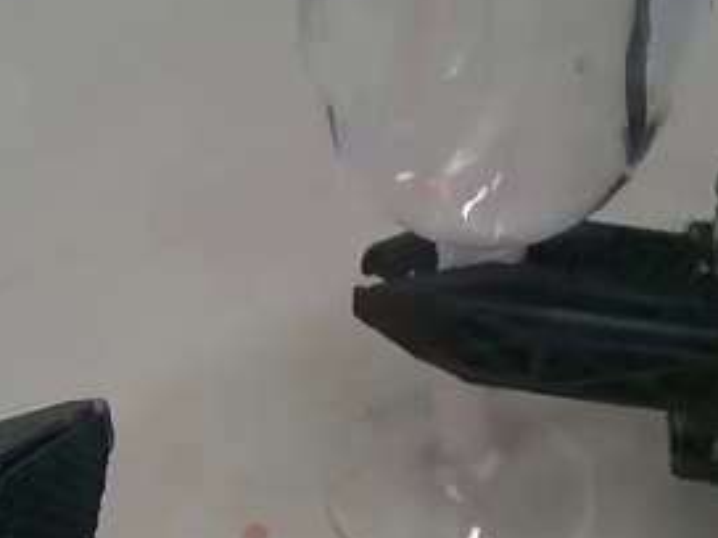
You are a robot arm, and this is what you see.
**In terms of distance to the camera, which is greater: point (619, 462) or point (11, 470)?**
point (619, 462)

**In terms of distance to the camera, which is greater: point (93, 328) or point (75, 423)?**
point (93, 328)

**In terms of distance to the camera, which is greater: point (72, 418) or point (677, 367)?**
point (677, 367)

